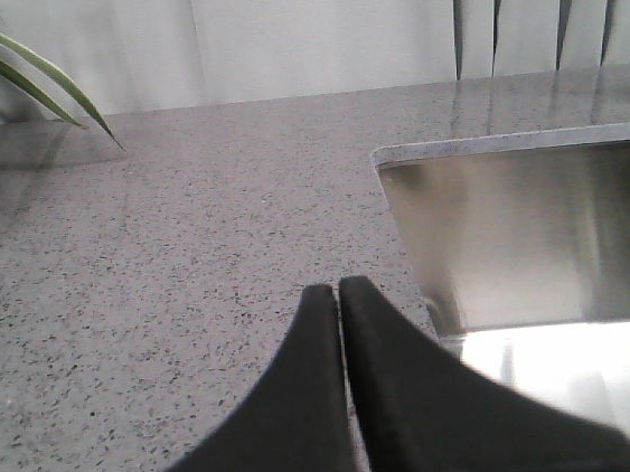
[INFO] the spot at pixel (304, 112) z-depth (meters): 0.551
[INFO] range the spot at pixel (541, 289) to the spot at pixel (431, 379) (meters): 0.492
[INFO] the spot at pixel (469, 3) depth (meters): 0.566
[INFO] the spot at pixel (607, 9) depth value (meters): 0.573
